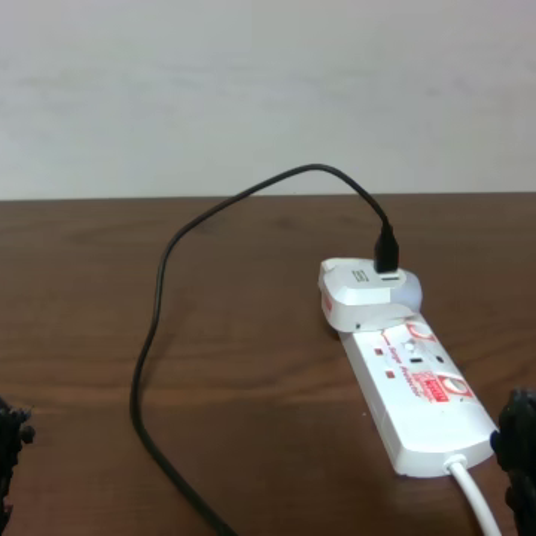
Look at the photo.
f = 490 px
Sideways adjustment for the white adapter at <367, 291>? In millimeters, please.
right: 83mm
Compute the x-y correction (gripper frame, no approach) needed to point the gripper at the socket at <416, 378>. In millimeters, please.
right: 107mm, down: 124mm
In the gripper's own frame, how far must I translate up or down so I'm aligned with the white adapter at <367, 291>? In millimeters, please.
down: 87mm
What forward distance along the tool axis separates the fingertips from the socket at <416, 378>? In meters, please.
0.182m
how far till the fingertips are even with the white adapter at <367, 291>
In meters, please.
0.234m
